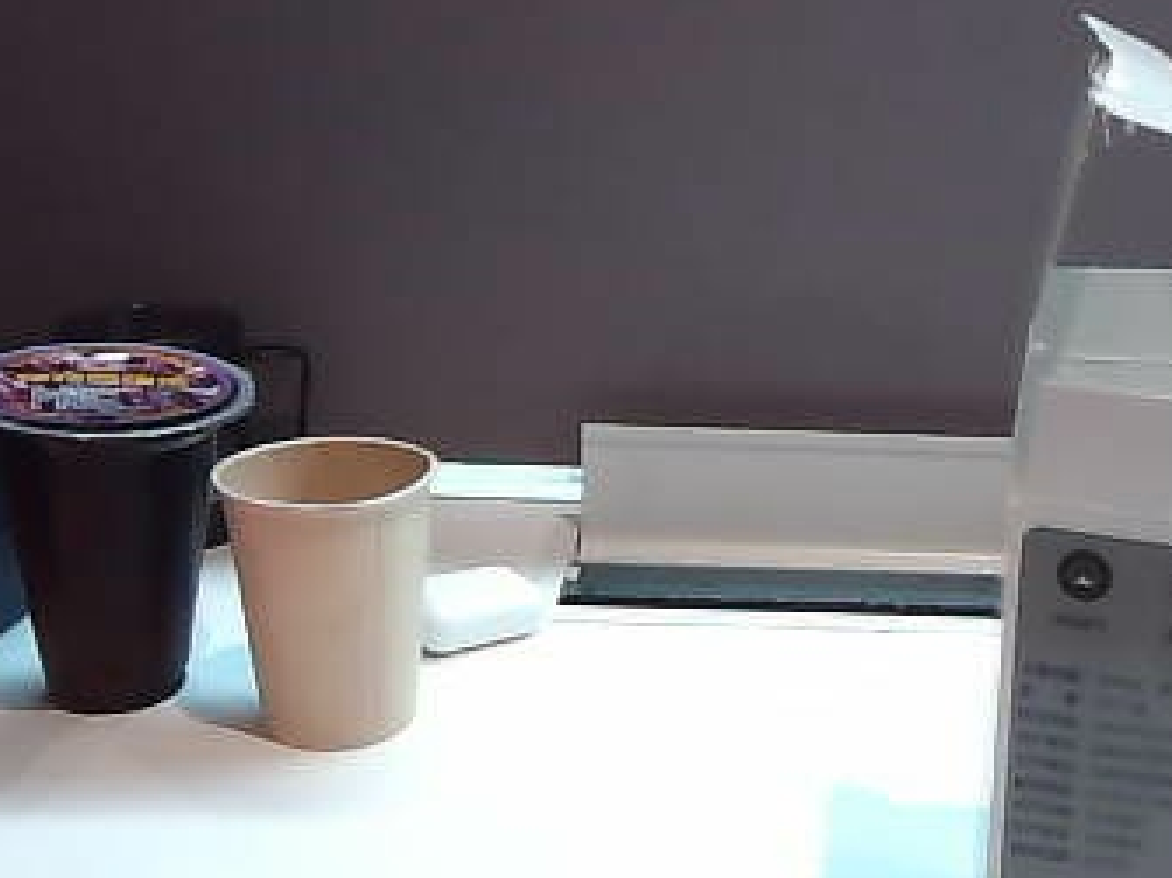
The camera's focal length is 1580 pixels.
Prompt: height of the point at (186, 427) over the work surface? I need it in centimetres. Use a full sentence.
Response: Measured up from the work surface, the point at (186, 427) is at 10.9 centimeters.

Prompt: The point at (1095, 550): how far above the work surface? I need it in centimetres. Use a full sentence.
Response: The point at (1095, 550) is 15.7 centimeters above the work surface.

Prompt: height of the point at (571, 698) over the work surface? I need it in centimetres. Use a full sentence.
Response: The point at (571, 698) is 0.0 centimeters above the work surface.

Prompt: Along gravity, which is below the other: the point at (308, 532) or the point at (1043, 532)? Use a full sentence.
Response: The one that's lower is the point at (308, 532).

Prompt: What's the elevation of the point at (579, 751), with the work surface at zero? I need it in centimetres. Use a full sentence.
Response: Relative to the work surface, the height of the point at (579, 751) is 0.0 centimeters.

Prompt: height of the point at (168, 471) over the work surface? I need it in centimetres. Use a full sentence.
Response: The point at (168, 471) is 9.3 centimeters above the work surface.

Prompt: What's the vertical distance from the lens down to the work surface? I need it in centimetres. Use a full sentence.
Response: The lens's height over the work surface is 26.3 centimeters.

